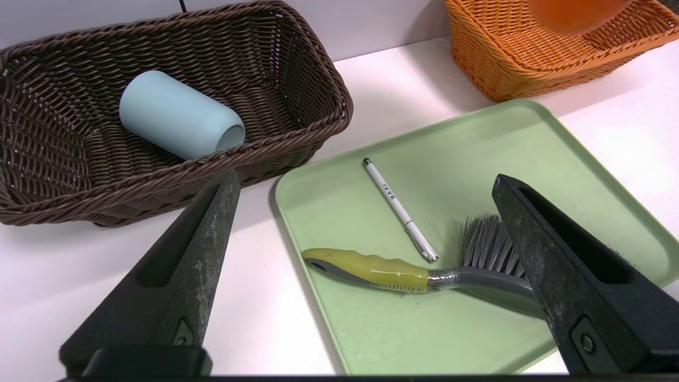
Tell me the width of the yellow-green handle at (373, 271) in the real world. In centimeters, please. 2.6 cm
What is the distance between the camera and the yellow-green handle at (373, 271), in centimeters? 30.7 cm
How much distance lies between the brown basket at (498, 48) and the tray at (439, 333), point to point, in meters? 0.326 m
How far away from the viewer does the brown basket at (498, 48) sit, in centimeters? 40.0 cm
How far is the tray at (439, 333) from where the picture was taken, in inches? 12.2 in
